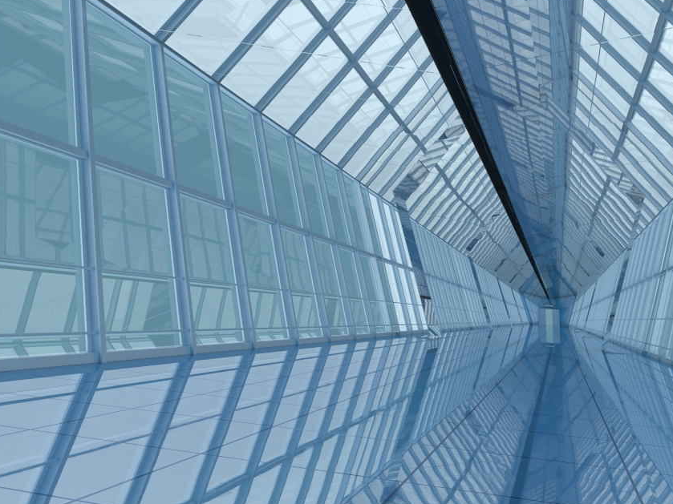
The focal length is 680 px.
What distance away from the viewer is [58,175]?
142 feet

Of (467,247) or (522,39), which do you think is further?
(467,247)

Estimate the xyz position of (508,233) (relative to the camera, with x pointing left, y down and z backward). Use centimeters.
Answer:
(-636, -69, -2586)

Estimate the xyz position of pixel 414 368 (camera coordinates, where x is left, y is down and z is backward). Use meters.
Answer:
(-1.04, 1.47, -9.76)

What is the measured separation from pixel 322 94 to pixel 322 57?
220cm

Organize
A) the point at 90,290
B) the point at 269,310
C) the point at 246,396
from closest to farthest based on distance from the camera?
the point at 246,396
the point at 90,290
the point at 269,310

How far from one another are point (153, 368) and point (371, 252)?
14.3 metres

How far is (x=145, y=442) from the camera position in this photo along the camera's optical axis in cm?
391

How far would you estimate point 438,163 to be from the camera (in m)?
14.9

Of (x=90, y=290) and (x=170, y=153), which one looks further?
(x=170, y=153)

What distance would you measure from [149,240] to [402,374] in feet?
103

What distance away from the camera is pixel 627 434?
5.29m

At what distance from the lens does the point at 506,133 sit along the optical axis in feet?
37.1

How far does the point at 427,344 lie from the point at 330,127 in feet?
19.6

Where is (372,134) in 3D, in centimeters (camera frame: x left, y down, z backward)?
(-71, -229, -1342)

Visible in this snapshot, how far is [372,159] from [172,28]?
808cm

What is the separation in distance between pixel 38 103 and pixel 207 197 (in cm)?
3956

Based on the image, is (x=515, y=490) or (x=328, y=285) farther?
(x=328, y=285)

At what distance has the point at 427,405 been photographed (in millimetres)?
6111

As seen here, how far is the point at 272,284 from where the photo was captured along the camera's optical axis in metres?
32.7

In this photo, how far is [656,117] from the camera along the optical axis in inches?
449

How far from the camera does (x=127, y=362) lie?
8.00 m

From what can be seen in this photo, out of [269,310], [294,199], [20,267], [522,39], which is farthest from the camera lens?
[20,267]
